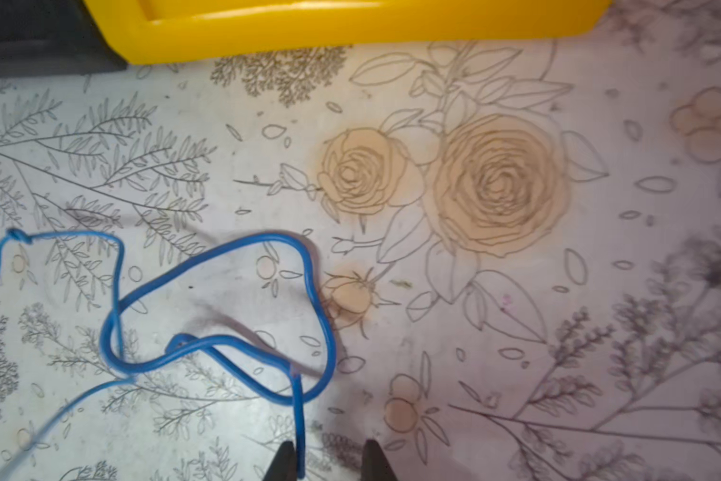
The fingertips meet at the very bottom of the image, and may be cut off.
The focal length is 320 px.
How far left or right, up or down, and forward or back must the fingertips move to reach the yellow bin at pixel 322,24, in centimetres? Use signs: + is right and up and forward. 0.0, 10.3, 2.9
